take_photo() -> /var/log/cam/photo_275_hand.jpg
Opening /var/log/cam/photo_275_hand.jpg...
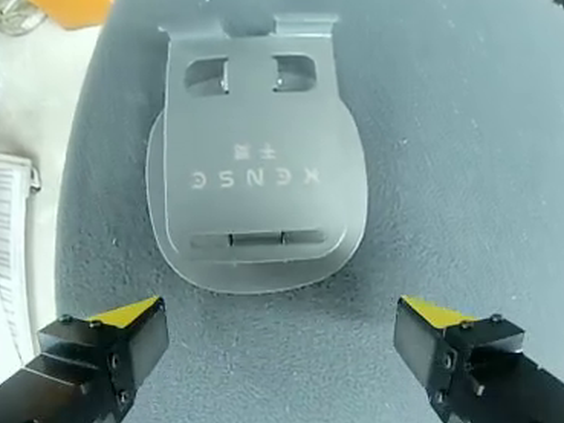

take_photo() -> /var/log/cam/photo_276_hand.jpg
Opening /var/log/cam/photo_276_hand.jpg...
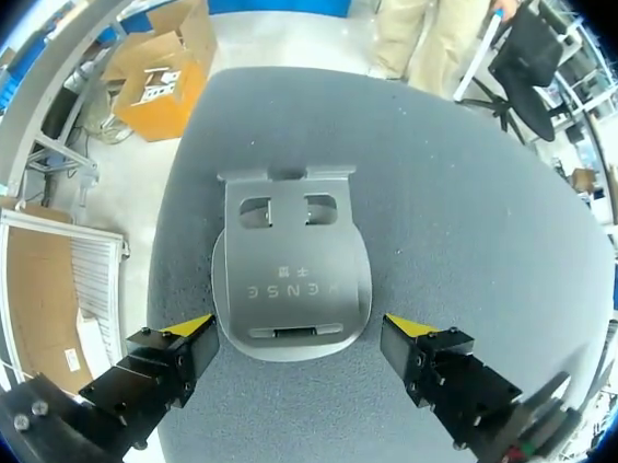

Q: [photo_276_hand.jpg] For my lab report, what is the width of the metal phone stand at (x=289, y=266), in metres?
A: 0.086 m.
